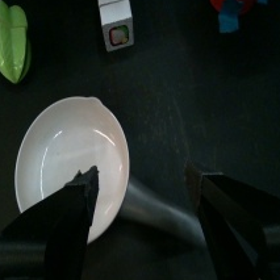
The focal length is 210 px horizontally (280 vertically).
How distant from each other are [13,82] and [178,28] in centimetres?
21.9

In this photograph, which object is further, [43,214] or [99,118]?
[99,118]

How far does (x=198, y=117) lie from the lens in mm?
241

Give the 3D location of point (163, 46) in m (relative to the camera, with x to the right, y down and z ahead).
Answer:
(0.031, -0.092, 0.275)

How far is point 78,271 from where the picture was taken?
0.333 ft

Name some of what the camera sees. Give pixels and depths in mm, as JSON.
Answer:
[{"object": "pan", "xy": [76, 164], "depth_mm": 225}]

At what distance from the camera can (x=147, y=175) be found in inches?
8.78

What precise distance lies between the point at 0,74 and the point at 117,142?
0.188 meters

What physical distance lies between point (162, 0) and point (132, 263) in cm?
26.3

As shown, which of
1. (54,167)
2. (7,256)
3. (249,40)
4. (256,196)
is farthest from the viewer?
(249,40)

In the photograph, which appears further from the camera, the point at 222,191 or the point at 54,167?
the point at 54,167

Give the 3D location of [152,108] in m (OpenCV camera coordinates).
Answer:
(0.015, -0.028, 0.248)

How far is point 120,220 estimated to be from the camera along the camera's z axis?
0.212 metres

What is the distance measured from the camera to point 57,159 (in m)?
0.227

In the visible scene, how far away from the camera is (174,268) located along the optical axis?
0.641 ft

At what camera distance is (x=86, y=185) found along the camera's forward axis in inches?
4.47

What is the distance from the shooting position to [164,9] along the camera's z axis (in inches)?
11.58

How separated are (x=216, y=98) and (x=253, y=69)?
56 millimetres
